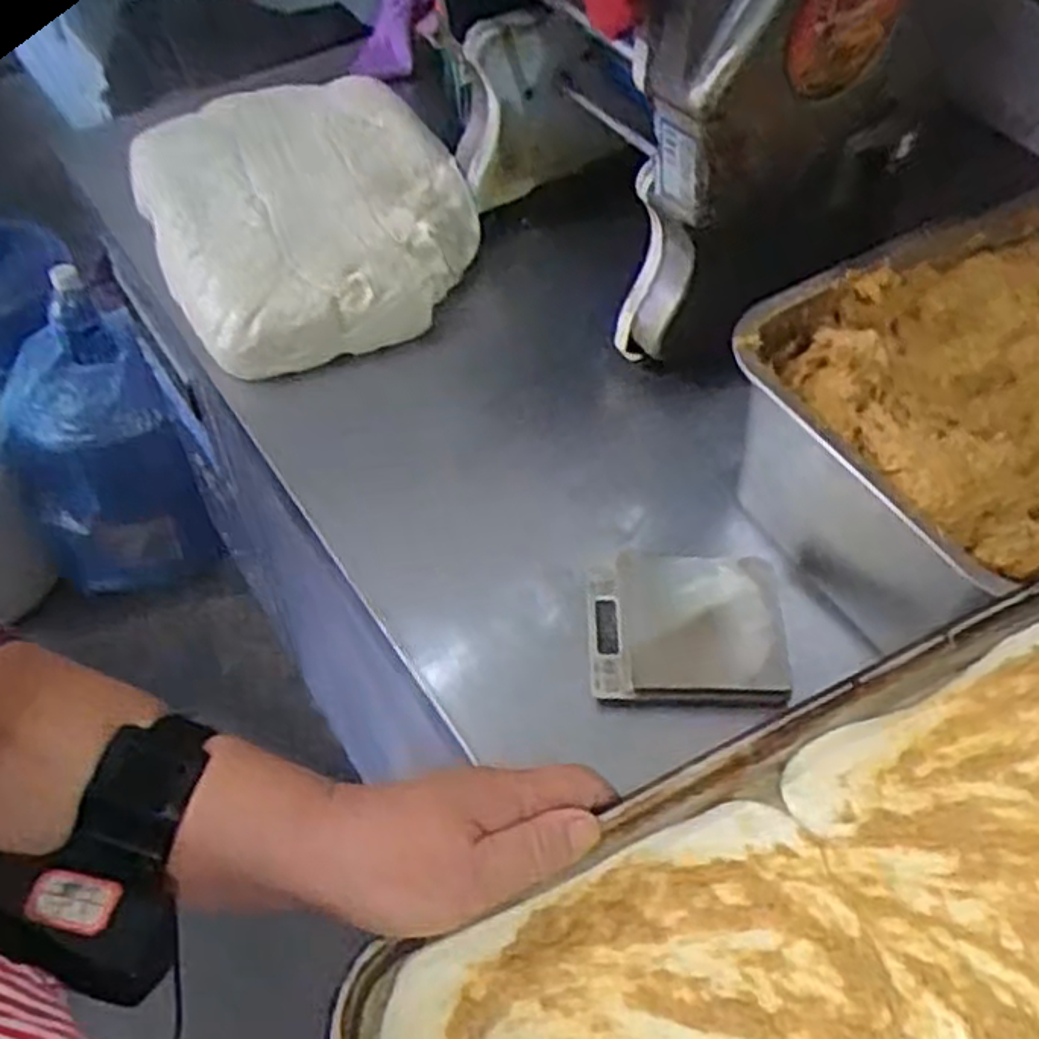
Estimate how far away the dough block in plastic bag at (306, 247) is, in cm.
86.1
